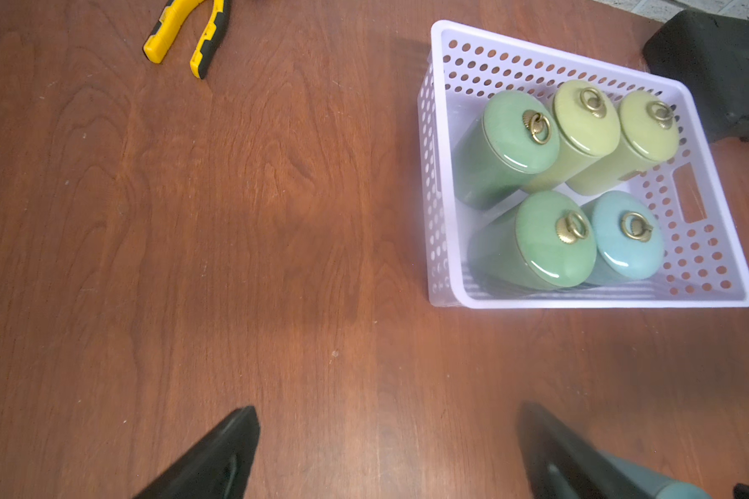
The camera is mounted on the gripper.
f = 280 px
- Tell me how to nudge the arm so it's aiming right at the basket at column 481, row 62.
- right 100 mm, then up 124 mm
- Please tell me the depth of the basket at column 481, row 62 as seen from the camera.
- 311 mm
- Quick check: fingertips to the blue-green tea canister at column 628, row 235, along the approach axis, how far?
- 159 mm
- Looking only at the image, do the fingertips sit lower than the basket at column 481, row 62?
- yes
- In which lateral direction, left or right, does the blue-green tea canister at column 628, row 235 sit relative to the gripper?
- right
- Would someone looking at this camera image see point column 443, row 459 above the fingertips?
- no
